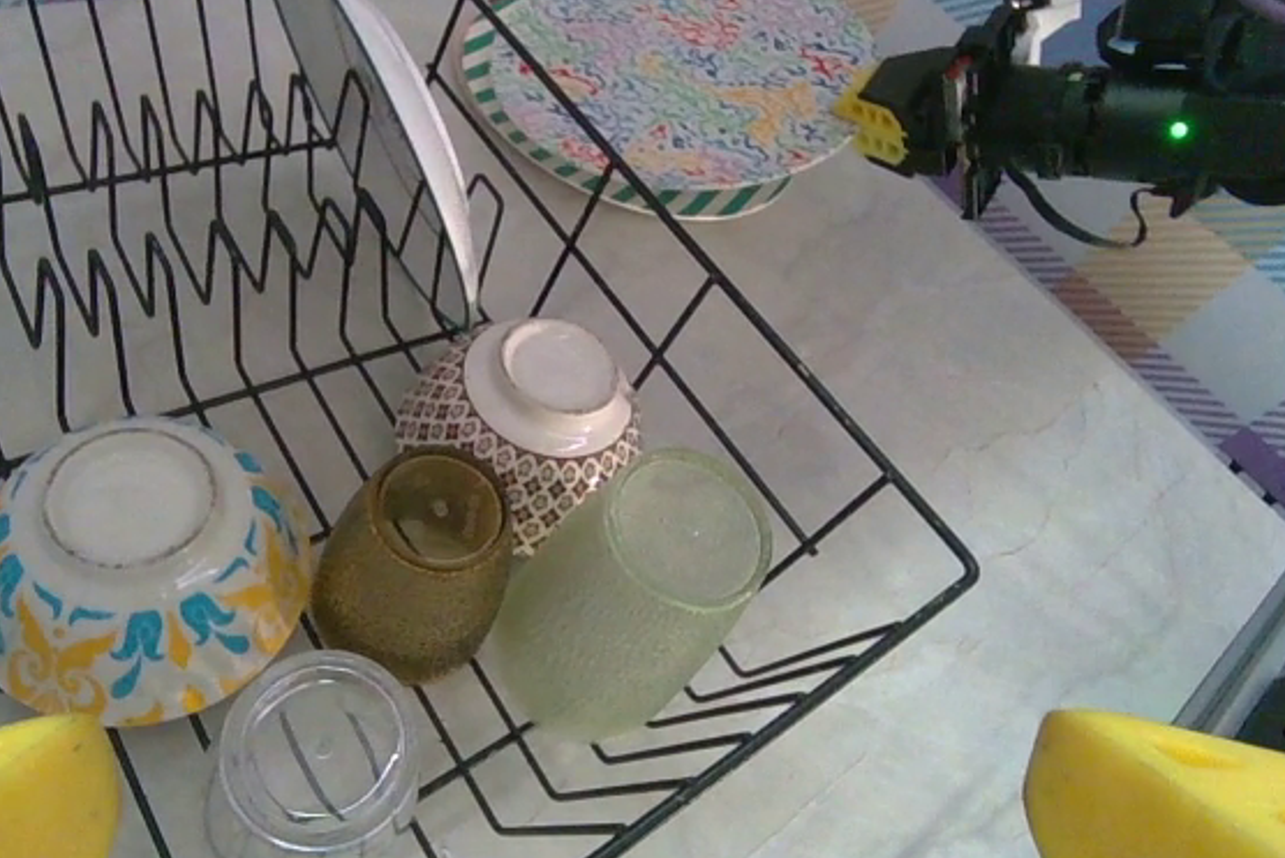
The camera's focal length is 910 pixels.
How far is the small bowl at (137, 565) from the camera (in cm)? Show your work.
Real span ≈ 10.4 cm
Edges: (134, 419), (134, 722)
Apparent span = 722 - 419 = 303 px
Depth = focal length * real span / apparent span = 910 * 10.4 / 303 = 31.2 cm
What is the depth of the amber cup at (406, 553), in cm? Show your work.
Real span ≈ 6.2 cm
Edges: (339, 521), (499, 598)
Apparent span = sqrt((499 - 339)^2 + (598 - 521)^2) = 178 px
Depth = focal length * real span / apparent span = 910 * 6.2 / 178 = 31.7 cm
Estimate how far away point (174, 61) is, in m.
0.550
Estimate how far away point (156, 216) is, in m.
0.471
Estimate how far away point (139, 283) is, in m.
0.444
